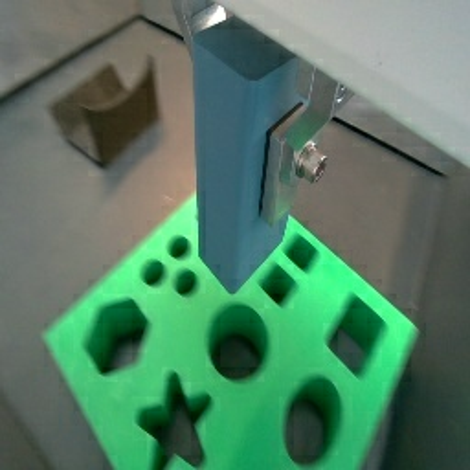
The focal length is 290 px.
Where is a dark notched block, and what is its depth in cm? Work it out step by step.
Location: (100, 116)
Endpoints: (70, 140), (153, 80)
Span in the image = √((153 − 70)² + (140 − 80)²) = 102 px
Actual span ≈ 14.1 cm
Distance = focal length × actual span ÷ span in the image = 290 × 14.1 ÷ 102 = 40.1 cm
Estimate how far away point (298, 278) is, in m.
0.27
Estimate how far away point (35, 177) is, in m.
0.39
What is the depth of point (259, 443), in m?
0.21
